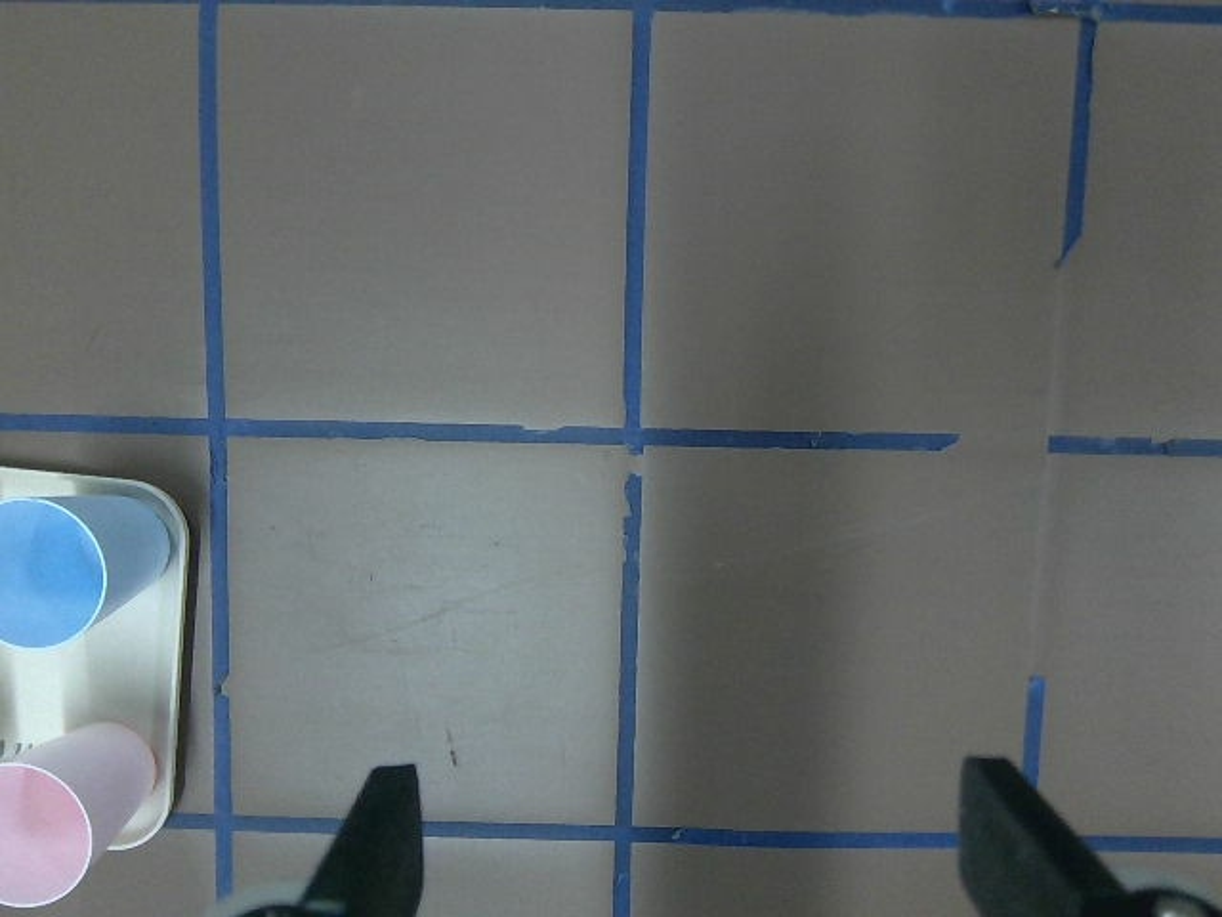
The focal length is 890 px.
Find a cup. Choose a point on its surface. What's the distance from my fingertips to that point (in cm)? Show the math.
Where the fingertips would meet: pixel (684, 779), depth ≈ 16.0 cm
Cup: pixel (52, 572), depth ≈ 49.1 cm
Ahead = object depth - fingertip depth = 49.1 - 16.0 = 33.1 cm
Right of the fingertips ≈ -32.5 cm
Down from the fingertips ≈ 0.4 cm
Straight-line distance = √(ahead² + right² + down²) = √(33.1² + (-32.5)² + 0.4²) = 46.4 cm
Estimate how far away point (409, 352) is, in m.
0.507
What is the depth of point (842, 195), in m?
0.496
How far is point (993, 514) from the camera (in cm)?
51.3
